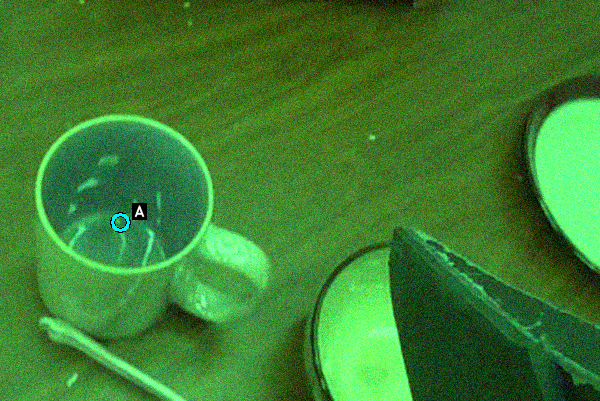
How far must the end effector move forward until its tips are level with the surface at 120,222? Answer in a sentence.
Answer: The along-axis distance from the fingertips to the surface at 120,222 works out to 17.3 cm.
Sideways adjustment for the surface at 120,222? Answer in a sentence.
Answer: The sideways correction needed to align the end effector with the surface at 120,222 is 5.7 cm to the left.
